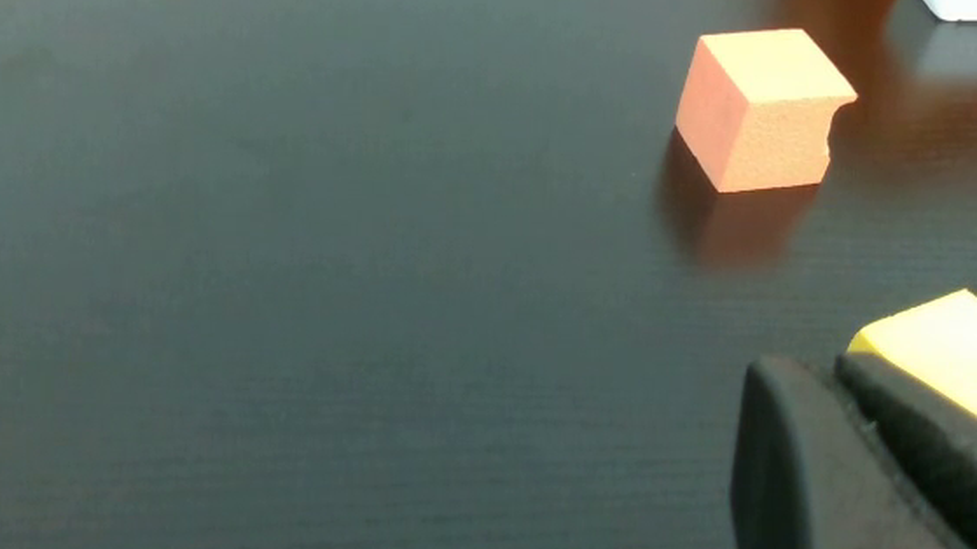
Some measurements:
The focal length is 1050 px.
Input: If the wrist camera were aimed at the orange cube at x=764, y=91, which way should it pan to aim at the yellow block at x=928, y=340, right or left?
Output: right
Input: If the image is covered over from the top downward, is the orange cube at x=764, y=91 hidden before the yellow block at x=928, y=340?
Output: yes
Input: Scanning the image column by column from left to right, which do you reach first, the yellow block at x=928, y=340 or the orange cube at x=764, y=91?
Output: the orange cube
